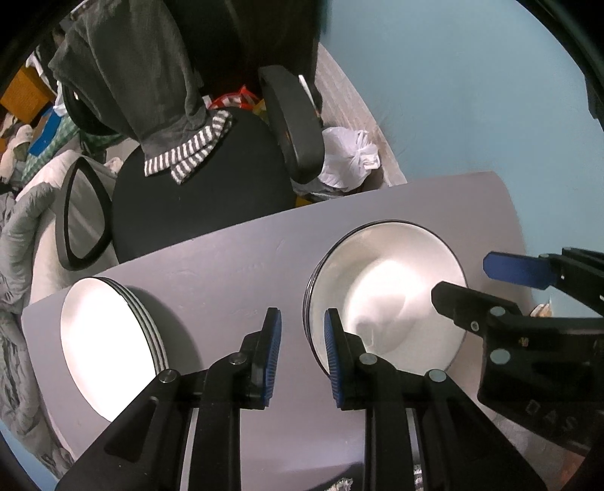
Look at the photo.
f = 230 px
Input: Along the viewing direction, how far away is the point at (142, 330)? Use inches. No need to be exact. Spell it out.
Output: six inches
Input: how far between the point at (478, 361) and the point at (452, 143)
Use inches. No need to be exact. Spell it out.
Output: fourteen inches
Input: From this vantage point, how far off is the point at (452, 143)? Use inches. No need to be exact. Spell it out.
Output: twelve inches
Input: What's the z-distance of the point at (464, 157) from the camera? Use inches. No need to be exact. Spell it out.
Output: twelve inches
